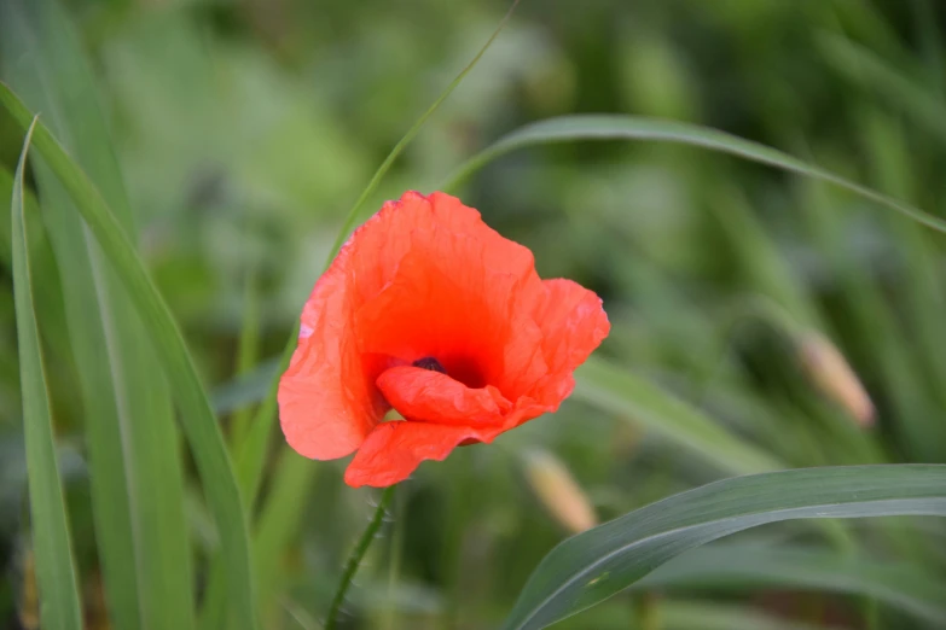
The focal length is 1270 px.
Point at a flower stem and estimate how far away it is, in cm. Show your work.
Location: (358, 558)
Edges: (325, 629), (392, 485)
Apparent size = √((392 - 325)² + (629 - 485)²) = 159 px
Physical size ≈ 2.7 cm
Distance = focal length × physical size / apparent size = 1270 × 2.7 / 159 = 21.6 cm
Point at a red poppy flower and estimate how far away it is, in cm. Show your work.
Location: (429, 342)
Edges: (279, 414), (572, 281)
Apparent size = √((572 - 279)² + (414 - 281)²) = 322 px
Physical size ≈ 5.3 cm
Distance = focal length × physical size / apparent size = 1270 × 5.3 / 322 = 20.9 cm
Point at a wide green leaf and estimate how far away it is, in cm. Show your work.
Location: (40, 442)
Edges: (29, 130), (62, 626)
Apparent size = √((62 - 29)² + (626 - 130)²) = 497 px
Physical size ≈ 8.7 cm
Distance = focal length × physical size / apparent size = 1270 × 8.7 / 497 = 22.2 cm
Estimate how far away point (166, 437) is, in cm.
26.9
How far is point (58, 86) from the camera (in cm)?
27.7
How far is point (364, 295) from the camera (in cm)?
21.1
